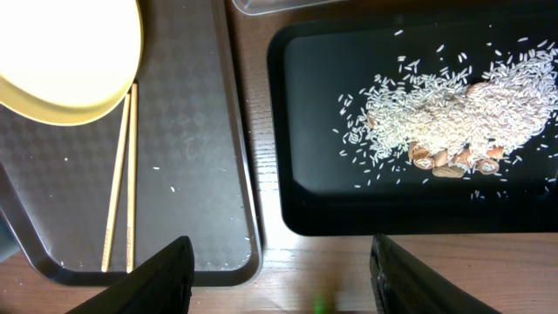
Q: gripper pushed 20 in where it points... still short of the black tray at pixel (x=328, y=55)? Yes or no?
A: No
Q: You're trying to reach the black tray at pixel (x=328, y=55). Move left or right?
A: Right
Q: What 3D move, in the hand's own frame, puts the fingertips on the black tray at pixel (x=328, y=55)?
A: 1.7 in to the right / 1.9 in up / 7.3 in forward
